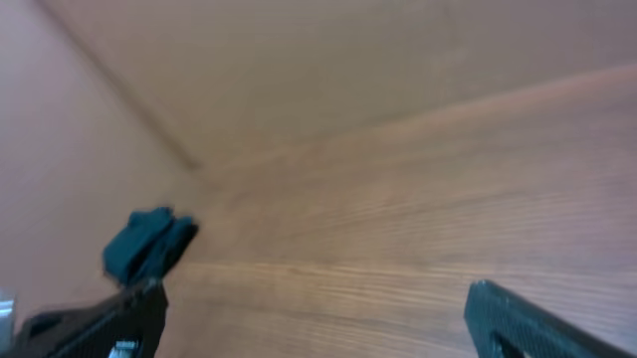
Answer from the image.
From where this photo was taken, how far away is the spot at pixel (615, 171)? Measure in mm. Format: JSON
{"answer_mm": 350}

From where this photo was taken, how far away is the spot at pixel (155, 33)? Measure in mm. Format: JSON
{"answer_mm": 772}

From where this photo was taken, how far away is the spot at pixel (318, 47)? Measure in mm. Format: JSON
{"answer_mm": 661}

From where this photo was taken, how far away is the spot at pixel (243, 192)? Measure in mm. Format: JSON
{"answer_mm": 750}

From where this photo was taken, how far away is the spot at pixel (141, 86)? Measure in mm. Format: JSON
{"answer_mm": 916}

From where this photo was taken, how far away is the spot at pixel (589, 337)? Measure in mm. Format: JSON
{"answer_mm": 60}

